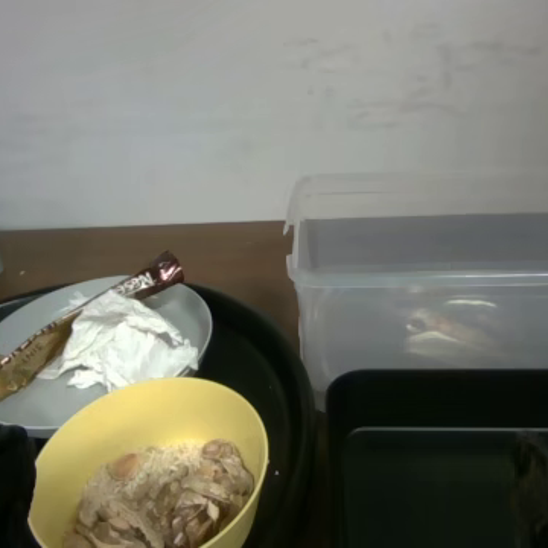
Pick whichever of the grey-green plate @ <43, 405> and the yellow bowl @ <168, 411> is closer to the fingertips. Tell me briefly. Nearer: the yellow bowl
